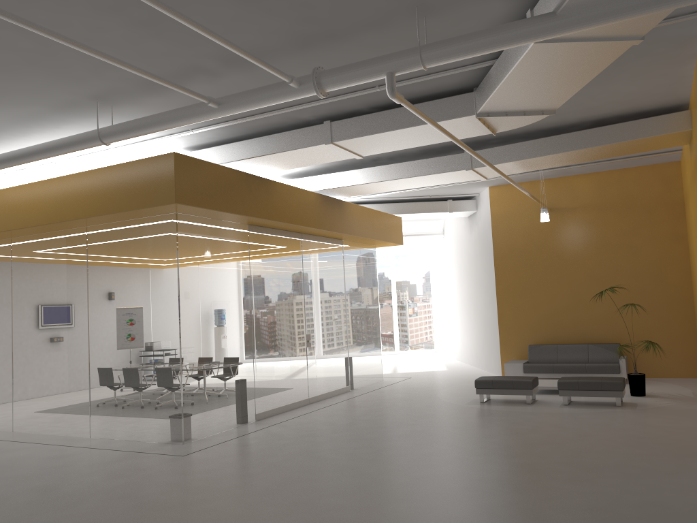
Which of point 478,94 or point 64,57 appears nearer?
point 64,57

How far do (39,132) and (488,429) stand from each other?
25.0ft

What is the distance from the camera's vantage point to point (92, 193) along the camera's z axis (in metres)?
8.75

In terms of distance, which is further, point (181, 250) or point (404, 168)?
point (404, 168)

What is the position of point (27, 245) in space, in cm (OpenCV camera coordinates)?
(-542, -27, 1019)

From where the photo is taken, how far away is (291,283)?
11301 millimetres

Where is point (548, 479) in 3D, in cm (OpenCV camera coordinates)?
(199, 215, 598)

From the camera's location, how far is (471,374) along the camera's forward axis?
49.0ft

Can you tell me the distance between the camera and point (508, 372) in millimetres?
13012

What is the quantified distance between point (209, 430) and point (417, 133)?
17.3 ft

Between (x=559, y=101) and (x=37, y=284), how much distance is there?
852cm

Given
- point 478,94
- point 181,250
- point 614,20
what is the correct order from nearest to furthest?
point 614,20, point 478,94, point 181,250

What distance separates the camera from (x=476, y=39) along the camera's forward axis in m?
5.26

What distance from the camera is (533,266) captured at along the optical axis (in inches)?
546

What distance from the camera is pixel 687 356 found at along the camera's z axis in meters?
12.4

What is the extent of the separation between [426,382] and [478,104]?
7.96 m

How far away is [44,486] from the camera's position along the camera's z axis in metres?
6.65

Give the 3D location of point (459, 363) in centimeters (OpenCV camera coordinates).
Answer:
(322, 298, 1757)

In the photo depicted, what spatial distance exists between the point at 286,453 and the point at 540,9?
18.8ft

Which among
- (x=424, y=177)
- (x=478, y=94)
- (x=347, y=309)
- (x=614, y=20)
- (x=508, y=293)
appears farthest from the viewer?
(x=508, y=293)

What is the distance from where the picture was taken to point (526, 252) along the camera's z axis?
45.8 feet

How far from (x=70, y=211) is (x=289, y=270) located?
3922 mm
